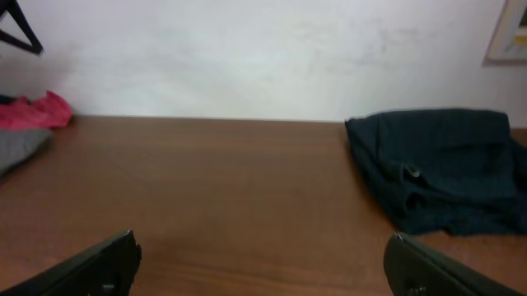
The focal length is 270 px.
**Question:** How far in front of the tool tip does the navy garment at pixel <440, 157> sit along the gripper's pointing direction, ignoring sideways offset? Roughly is fine. Tell me briefly.
**Answer:** Around 11 in forward.

**Question:** The navy garment at pixel <440, 157> sits on which side of the fingers, left or right? Tell me briefly.
**Answer:** The answer is right.

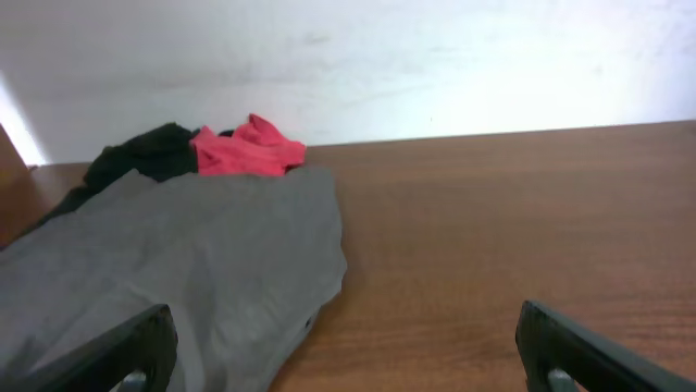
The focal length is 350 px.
**Question:** How far in front of the tool tip does the grey garment at pixel <213, 245> sit along the gripper's pointing direction, ignoring sideways offset? Roughly is fine. Tell me briefly.
**Answer:** Around 8 in forward.

**Question:** The grey garment at pixel <213, 245> sits on which side of the fingers, left or right? Tell me briefly.
**Answer:** The answer is left.

